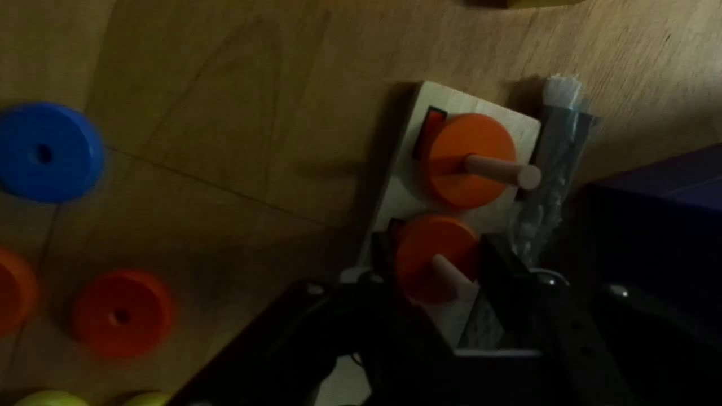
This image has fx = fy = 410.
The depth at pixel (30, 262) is 17.1 cm.
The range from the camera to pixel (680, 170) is 17.7 cm.
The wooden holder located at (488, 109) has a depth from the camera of 16.8 cm.
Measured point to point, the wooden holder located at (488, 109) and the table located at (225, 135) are 10.8 cm apart.
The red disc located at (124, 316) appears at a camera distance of 17.4 cm.
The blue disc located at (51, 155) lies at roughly 15.9 cm from the camera.
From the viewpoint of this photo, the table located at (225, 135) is 17.0 cm away.
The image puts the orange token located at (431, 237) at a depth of 16.1 cm.
